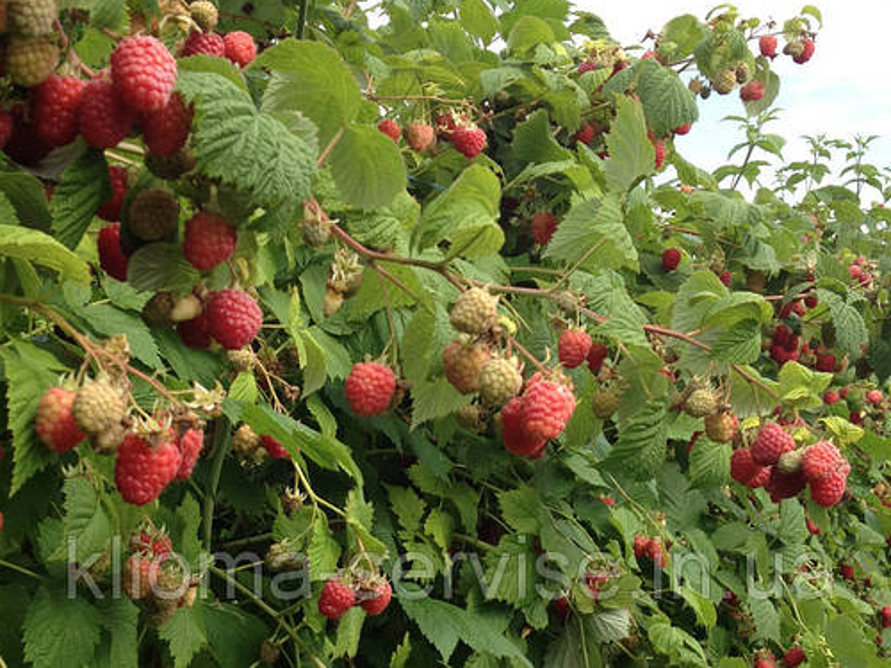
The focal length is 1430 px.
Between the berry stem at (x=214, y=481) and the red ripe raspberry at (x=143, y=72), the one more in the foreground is the red ripe raspberry.
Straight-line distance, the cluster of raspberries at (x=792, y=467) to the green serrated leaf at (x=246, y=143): 39.2 centimetres.
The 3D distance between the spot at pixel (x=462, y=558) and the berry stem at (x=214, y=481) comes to 20.7 centimetres.
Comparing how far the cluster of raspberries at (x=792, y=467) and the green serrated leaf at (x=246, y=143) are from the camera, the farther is the cluster of raspberries.
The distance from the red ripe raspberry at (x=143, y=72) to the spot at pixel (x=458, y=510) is 48.1 centimetres.
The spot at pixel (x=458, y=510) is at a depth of 84.7 centimetres.
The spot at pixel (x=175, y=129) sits 43.5 centimetres from the camera.
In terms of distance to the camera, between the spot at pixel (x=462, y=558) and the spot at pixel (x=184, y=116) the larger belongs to the spot at pixel (x=462, y=558).
